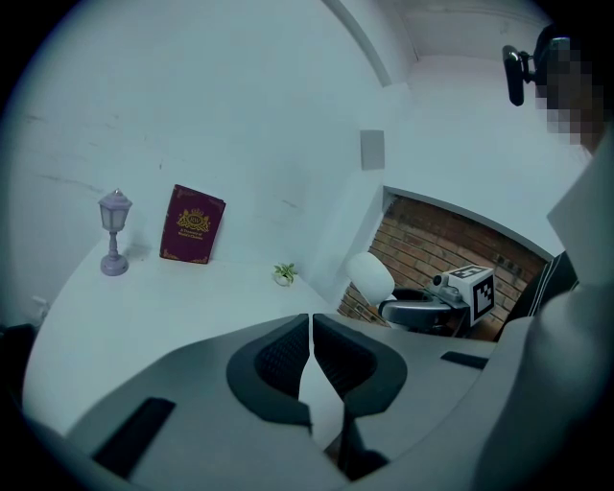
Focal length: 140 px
Which sits closer to the camera, the surface at (287, 128) or the surface at (327, 134), in this frame? the surface at (287, 128)
Could you check which is nearer to the camera, the surface at (280, 364) or the surface at (174, 238)? the surface at (280, 364)
How far is the surface at (416, 359) from where the picture was taken? No need to be exact. 4 cm
Not the pixel distance, the real one: how far is the surface at (287, 128) from the surface at (273, 260)? No need to be exact. 56 cm
Give me the depth of the surface at (292, 148). No need to be exact. 50 cm
Is distance camera to the surface at (273, 260) smaller than 50 cm? nope
